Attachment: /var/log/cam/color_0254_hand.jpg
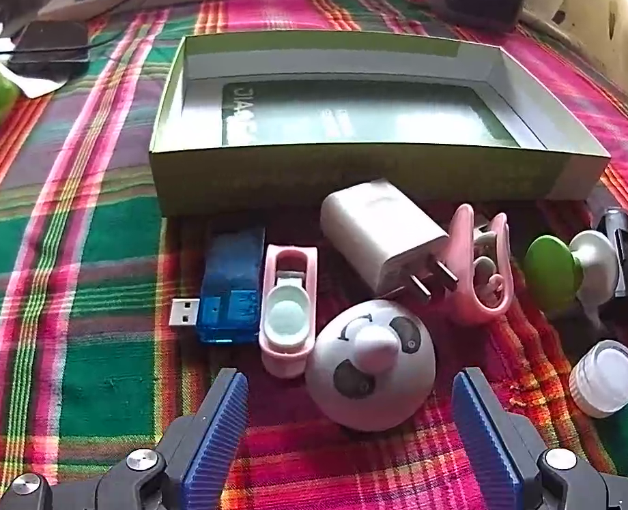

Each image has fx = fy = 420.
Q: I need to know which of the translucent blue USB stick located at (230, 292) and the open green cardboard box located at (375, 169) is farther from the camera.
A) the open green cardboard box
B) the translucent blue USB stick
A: A
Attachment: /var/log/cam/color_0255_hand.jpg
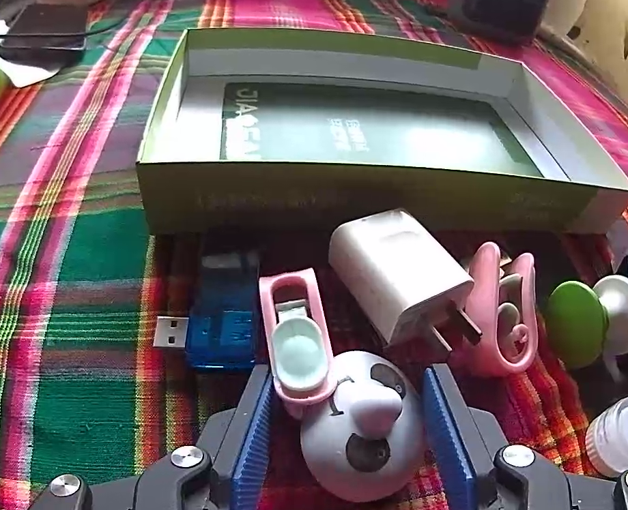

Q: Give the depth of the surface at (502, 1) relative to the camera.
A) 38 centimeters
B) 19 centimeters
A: A
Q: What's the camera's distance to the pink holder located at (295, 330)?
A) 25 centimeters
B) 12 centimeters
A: B
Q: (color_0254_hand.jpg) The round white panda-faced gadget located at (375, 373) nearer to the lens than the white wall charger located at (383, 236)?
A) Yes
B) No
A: A
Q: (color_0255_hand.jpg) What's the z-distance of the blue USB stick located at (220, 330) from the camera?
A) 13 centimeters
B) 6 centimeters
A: A
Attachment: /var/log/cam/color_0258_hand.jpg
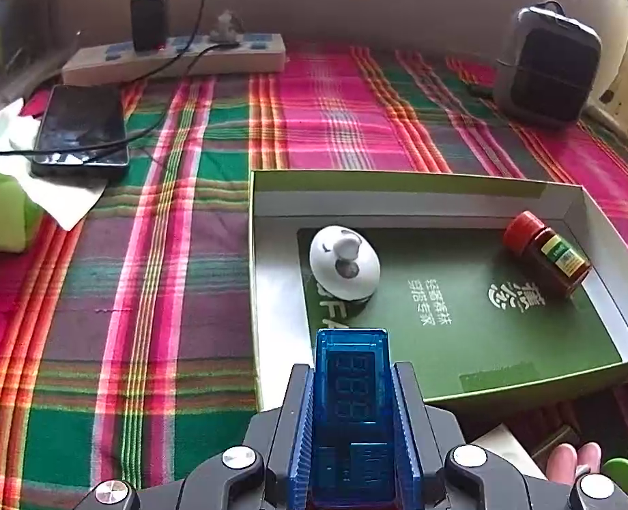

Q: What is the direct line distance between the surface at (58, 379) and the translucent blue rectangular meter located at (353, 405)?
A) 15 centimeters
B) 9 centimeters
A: A
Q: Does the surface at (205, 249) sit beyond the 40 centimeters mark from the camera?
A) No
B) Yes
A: A
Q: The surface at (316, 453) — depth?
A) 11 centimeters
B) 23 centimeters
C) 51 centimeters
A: A
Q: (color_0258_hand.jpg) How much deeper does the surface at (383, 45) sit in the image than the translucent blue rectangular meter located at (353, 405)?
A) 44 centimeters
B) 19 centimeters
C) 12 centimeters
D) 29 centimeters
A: A
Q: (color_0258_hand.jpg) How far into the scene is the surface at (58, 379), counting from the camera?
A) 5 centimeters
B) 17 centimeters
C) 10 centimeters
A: B
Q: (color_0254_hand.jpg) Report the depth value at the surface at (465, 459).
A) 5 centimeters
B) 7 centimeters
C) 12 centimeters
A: C
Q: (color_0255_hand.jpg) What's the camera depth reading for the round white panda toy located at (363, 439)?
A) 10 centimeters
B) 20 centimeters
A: A
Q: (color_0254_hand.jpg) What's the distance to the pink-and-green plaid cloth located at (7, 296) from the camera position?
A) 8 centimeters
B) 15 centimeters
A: B
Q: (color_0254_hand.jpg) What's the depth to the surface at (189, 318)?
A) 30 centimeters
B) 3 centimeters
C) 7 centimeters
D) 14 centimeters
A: D
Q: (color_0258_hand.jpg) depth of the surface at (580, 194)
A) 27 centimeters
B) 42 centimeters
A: A
